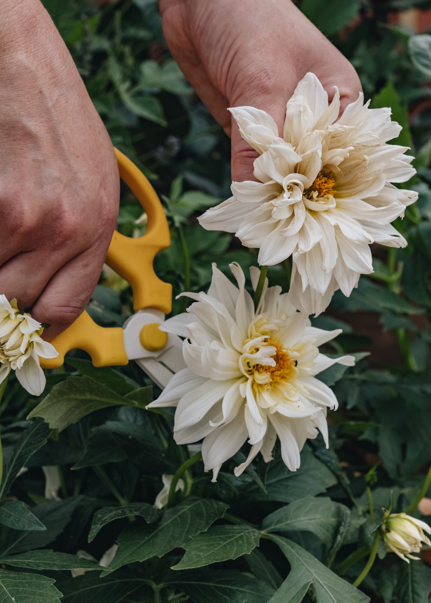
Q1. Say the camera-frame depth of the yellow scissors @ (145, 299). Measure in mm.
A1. 407 millimetres

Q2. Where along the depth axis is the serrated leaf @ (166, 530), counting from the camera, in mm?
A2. 360 millimetres

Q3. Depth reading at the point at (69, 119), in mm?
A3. 342 millimetres

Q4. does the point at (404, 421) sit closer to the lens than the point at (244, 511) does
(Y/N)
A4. N

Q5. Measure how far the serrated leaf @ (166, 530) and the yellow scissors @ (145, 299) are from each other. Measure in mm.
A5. 119 millimetres

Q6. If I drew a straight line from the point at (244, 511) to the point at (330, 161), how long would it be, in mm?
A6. 201 millimetres

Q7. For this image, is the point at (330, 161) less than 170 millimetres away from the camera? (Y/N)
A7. N

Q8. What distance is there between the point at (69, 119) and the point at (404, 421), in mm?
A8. 315 millimetres

